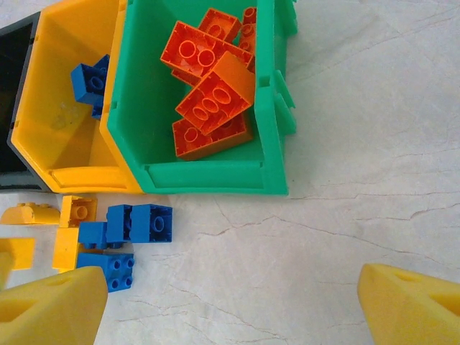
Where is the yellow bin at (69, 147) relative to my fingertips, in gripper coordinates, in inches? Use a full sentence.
Using the gripper's own axes, the move from the fingertips to the yellow bin at (69, 147) is 6.5 in to the left, 1.3 in down and 8.1 in forward.
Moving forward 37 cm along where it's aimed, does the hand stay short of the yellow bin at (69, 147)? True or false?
False
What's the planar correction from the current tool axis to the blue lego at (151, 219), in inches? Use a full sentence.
The in-plane displacement from the gripper axis to the blue lego at (151, 219) amounts to 2.6 in to the left and 2.6 in down.
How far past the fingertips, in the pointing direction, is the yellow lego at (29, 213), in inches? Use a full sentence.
The along-axis distance from the fingertips to the yellow lego at (29, 213) works out to 7.1 in.
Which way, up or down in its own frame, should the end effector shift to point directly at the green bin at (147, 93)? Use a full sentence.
In the gripper's own frame, the vertical direction toward the green bin at (147, 93) is up.
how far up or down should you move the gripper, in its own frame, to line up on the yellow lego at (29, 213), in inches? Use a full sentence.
In the tool frame, the vertical correction needed to align with the yellow lego at (29, 213) is 3.9 in down.
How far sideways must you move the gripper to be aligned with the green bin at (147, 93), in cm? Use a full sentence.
Laterally, the green bin at (147, 93) lies away from the gripper tips by 6.5 cm to the left.
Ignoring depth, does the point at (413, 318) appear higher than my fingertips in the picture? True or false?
False.
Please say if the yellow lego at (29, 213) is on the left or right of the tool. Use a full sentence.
For alignment with the yellow lego at (29, 213), the direction of travel is left.
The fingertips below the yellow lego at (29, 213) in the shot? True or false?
True.
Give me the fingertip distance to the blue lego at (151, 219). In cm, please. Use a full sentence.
From the fingertips, the distance to the blue lego at (151, 219) comes to 15.9 cm.
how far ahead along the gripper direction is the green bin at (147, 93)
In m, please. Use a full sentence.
Ignoring sideways offset, the green bin at (147, 93) is ahead of the fingertips along the gripper's pointing direction by 0.162 m.
